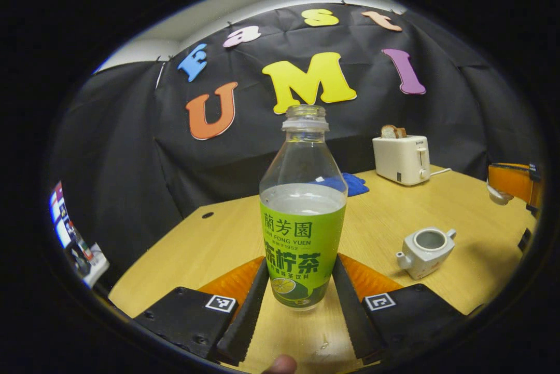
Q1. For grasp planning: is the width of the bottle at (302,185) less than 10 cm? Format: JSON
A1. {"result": true}

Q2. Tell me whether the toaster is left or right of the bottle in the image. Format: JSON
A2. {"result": "right"}

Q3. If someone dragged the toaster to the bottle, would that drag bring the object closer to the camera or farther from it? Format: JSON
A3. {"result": "closer"}

